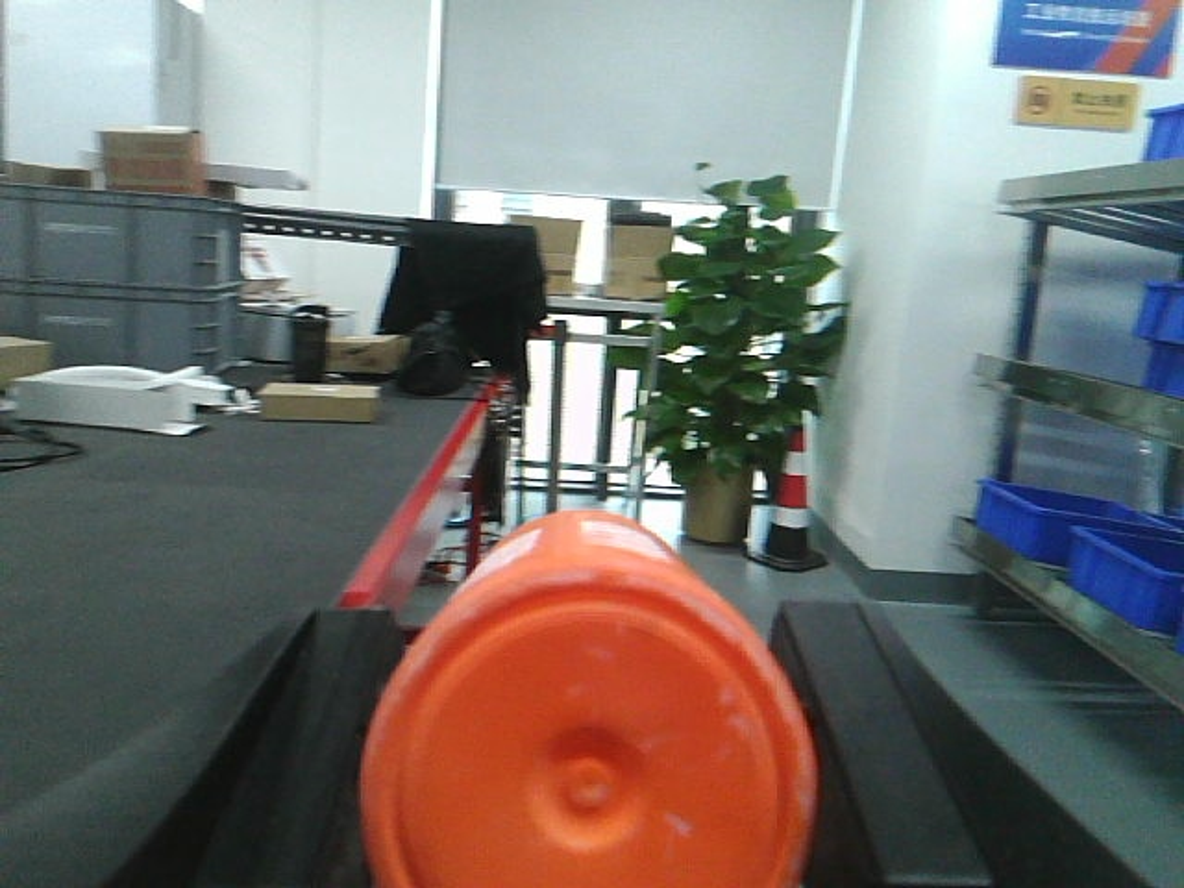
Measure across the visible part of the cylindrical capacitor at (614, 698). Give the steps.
True span ≈ 4.1 cm
Edges: (380, 698), (796, 698)
Apparent span = 796 − 380 = 416 px
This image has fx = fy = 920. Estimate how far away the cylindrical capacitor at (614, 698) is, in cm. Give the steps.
Distance = focal length × true span ÷ apparent span = 920 × 4.1 ÷ 416 = 9.1 cm
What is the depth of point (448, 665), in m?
0.090
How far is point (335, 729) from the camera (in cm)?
9.5
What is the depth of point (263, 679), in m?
0.098
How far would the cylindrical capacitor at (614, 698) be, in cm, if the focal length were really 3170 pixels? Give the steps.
Distance = focal length × true span ÷ apparent span = 3170 × 4.1 ÷ 416 = 31.2 cm
